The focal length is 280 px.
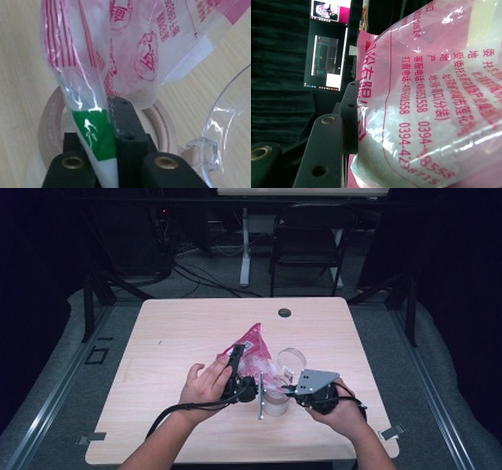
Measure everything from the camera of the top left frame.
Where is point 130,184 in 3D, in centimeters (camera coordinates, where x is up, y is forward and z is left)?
(-2.6, 8.0, -0.1)

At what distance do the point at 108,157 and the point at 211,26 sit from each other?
4.34 inches

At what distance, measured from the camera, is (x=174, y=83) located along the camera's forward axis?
33.4 cm

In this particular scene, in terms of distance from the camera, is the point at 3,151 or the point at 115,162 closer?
the point at 115,162

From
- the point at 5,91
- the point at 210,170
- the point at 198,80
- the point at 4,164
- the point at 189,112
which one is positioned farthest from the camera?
the point at 198,80

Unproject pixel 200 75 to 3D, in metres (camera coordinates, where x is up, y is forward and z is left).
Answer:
(0.022, 0.360, -0.089)

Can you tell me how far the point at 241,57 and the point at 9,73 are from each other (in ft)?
1.023

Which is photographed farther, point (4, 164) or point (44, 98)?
point (44, 98)

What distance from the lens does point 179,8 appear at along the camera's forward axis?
0.152 metres

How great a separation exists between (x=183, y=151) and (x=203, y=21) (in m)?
0.073

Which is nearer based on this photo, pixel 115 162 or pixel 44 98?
pixel 115 162

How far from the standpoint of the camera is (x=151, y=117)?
17.7 centimetres

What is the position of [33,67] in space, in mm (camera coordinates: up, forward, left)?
(26, 269, 91)

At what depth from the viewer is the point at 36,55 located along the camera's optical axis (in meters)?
0.277

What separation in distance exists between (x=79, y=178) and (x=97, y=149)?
0.043 ft

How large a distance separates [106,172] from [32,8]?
281 mm

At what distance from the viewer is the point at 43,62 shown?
27.7cm

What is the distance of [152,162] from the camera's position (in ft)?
0.246

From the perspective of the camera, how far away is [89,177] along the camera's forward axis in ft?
0.225

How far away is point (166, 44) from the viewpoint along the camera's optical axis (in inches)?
5.90

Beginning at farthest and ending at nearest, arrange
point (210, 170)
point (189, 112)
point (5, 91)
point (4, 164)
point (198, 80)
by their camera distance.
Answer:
point (198, 80) → point (189, 112) → point (5, 91) → point (4, 164) → point (210, 170)

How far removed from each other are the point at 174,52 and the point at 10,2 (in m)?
0.229

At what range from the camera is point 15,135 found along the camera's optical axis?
22.4 cm
